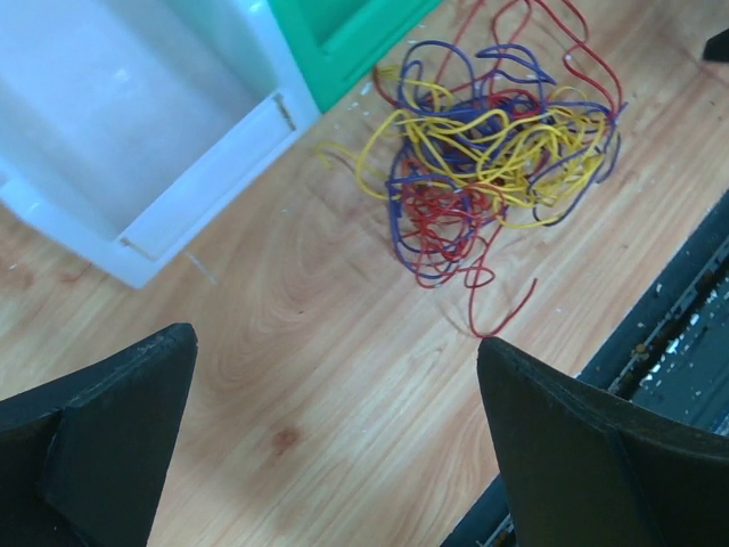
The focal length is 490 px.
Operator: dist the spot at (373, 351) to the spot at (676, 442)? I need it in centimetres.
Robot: 21.1 centimetres
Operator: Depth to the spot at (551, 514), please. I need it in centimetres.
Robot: 9.7 centimetres
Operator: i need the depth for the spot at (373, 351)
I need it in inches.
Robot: 11.0 inches
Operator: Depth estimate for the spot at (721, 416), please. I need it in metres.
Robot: 0.334 metres
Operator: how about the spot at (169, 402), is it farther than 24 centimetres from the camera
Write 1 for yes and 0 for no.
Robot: 0
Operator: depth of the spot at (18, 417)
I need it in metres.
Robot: 0.073 metres
